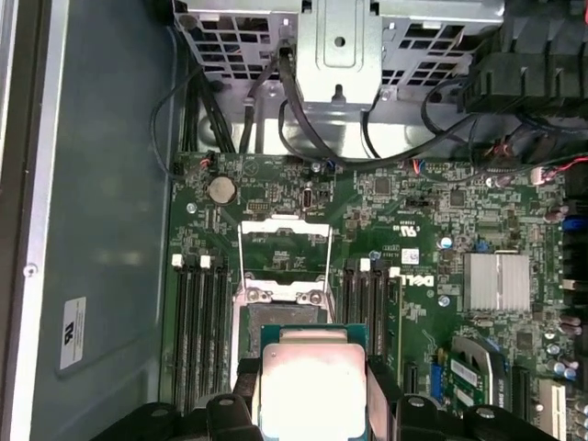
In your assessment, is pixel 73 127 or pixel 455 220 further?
pixel 455 220

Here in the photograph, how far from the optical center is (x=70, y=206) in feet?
0.504

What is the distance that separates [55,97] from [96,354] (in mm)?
126

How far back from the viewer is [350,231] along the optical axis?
279mm

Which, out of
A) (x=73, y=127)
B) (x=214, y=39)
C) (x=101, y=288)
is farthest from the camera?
(x=214, y=39)

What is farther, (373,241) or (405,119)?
(405,119)

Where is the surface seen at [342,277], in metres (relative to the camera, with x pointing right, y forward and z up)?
(0.038, 0.275, -0.040)

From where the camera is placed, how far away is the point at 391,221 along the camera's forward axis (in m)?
0.279

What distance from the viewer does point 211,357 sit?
10.68 inches

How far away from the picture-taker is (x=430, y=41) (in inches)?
9.12

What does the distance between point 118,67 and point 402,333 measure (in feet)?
0.836

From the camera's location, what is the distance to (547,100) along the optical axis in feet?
0.698

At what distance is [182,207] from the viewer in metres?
0.282

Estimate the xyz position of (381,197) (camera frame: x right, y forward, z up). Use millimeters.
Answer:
(69, 281, 20)

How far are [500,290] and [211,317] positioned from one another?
0.213m

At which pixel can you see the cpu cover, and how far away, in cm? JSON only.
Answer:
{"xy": [286, 225], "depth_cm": 23.8}

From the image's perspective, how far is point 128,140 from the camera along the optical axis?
0.692 feet

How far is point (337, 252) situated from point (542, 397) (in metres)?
0.183
